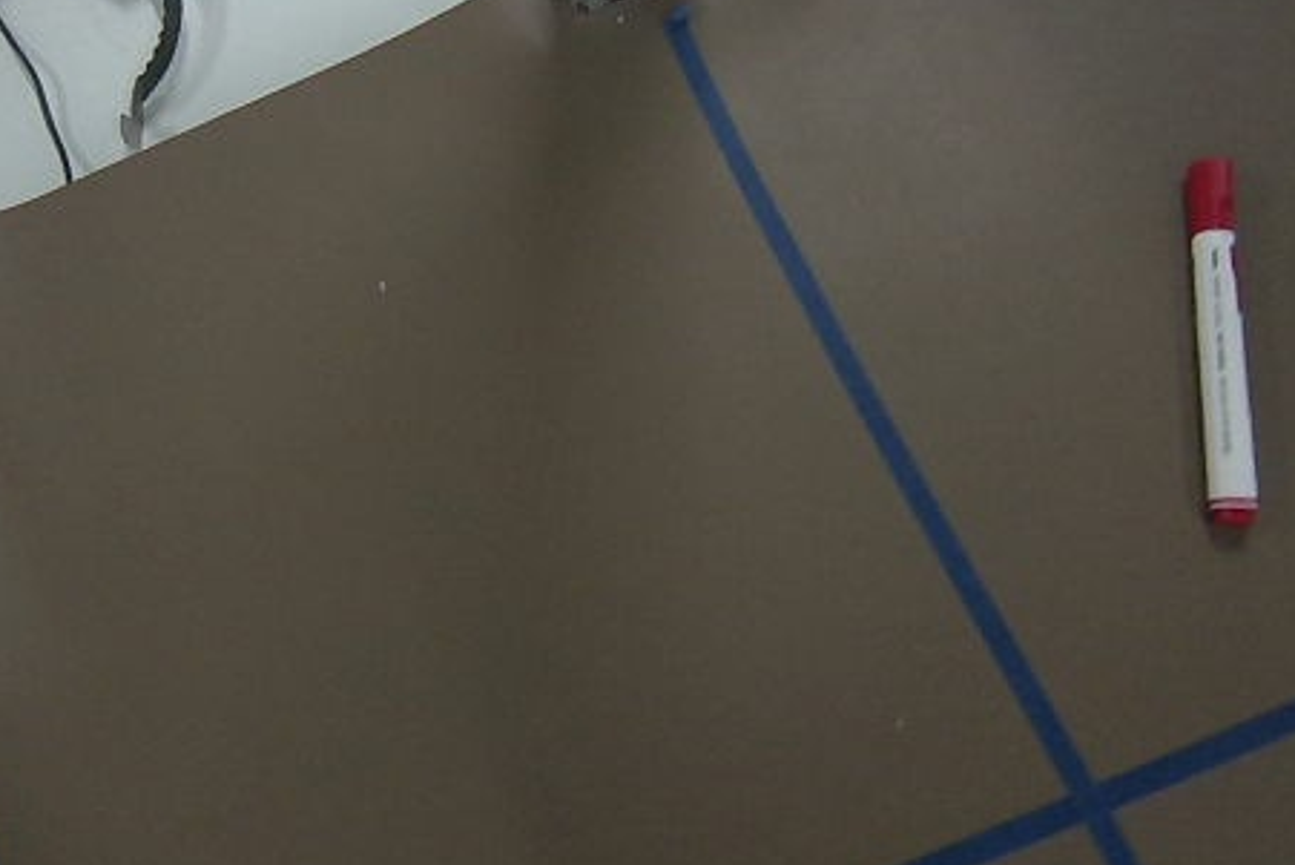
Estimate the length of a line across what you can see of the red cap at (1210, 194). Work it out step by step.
Physical size ≈ 2.7 cm
Endpoints: (1208, 159), (1212, 228)
Size in pixels = √((1212 − 1208)² + (228 − 159)²) = 69 px
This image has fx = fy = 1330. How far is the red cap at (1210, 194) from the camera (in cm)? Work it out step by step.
Depth = focal length × physical size ÷ size in pixels = 1330 × 2.7 ÷ 69 = 52.0 cm
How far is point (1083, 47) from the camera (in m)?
0.55
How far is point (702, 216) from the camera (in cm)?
55.8
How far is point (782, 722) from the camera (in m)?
0.50
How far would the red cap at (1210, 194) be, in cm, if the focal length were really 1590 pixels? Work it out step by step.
Depth = focal length × physical size ÷ size in pixels = 1590 × 2.7 ÷ 69 = 62.2 cm
